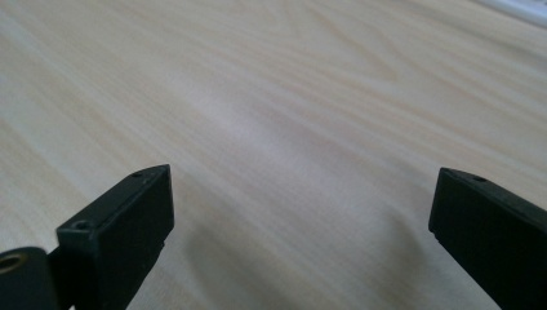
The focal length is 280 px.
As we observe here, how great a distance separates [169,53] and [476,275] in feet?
0.515

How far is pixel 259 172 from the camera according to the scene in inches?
4.66

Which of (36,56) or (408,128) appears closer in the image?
(408,128)

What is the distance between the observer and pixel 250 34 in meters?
0.154

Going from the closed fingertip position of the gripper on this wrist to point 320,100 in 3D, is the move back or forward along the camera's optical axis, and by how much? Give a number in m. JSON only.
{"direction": "forward", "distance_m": 0.022}

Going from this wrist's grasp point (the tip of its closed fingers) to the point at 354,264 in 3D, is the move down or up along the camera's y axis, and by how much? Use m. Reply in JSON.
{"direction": "down", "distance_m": 0.033}

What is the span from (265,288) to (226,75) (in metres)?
0.099

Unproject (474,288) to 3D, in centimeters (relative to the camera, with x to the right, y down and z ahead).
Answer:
(7.1, 4.7, 9.9)

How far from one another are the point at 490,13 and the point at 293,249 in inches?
6.93

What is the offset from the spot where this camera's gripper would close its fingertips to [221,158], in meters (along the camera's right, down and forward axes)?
(-0.031, -0.005, 0.009)

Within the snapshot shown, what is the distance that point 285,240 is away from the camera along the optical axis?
4.17 inches

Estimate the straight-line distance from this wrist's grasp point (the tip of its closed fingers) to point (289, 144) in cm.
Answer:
1.6

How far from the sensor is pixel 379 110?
132 mm

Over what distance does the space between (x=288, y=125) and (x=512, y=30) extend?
14.1 cm

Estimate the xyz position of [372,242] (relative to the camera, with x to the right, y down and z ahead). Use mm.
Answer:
(37, 33, 106)

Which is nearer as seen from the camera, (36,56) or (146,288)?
(146,288)

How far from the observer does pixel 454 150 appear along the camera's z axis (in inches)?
4.81

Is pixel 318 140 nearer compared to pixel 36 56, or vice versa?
pixel 318 140

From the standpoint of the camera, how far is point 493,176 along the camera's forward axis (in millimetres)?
117

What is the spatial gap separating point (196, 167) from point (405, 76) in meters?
0.111

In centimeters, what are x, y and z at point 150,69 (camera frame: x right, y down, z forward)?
(-6.3, -4.4, 14.4)

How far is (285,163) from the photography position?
0.120 metres

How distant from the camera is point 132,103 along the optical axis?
0.134 meters

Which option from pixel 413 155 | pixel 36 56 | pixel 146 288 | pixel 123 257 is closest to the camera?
pixel 123 257

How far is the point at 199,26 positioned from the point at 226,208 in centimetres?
10.7

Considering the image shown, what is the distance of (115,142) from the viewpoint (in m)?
0.125

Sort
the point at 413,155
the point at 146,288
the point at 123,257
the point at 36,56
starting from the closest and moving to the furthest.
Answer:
the point at 123,257 → the point at 146,288 → the point at 413,155 → the point at 36,56
